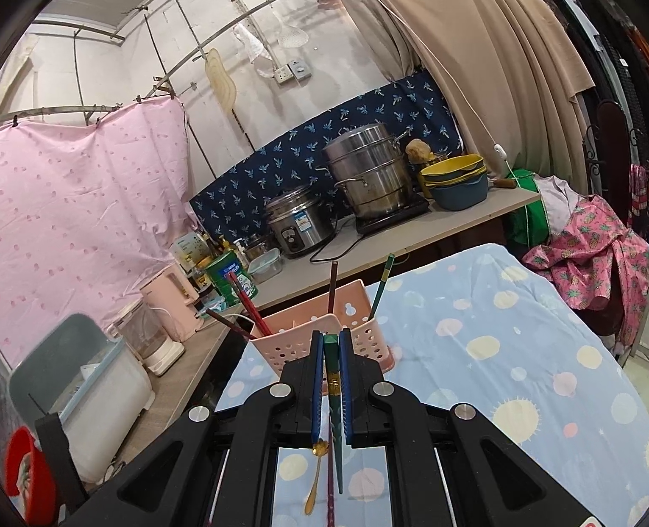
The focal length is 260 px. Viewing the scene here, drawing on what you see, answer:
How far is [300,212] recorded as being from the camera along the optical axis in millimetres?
1032

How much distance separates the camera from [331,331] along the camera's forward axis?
1.169 feet

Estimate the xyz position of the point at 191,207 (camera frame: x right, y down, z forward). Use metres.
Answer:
(-0.767, -0.326, 1.356)

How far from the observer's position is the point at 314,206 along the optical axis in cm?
105.9

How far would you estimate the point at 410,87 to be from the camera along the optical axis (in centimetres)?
97.7

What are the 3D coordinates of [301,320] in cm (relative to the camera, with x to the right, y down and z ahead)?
(-3.8, 9.2, 41.9)

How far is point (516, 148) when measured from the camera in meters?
0.913

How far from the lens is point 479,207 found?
72.6 centimetres

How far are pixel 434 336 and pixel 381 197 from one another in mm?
599

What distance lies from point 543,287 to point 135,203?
1.478 meters

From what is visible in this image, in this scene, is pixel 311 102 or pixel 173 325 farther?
pixel 311 102

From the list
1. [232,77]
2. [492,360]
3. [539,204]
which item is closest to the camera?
[492,360]

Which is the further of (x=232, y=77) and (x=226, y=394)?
(x=232, y=77)

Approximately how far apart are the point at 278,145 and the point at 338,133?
0.296 m

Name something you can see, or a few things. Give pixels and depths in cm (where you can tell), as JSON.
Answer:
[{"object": "dark chopstick", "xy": [330, 493], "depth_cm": 23.1}, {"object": "rice cooker", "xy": [299, 226], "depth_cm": 104.2}, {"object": "white bin", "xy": [93, 404]}, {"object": "steel steamer pot", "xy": [369, 176], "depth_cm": 85.3}, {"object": "gold spoon", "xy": [316, 476], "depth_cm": 26.3}, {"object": "red chopstick", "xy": [248, 303], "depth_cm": 41.4}]

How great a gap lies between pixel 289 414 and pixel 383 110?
4.239ft

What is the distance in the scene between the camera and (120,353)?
0.461 m

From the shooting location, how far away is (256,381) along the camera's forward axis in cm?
49.9
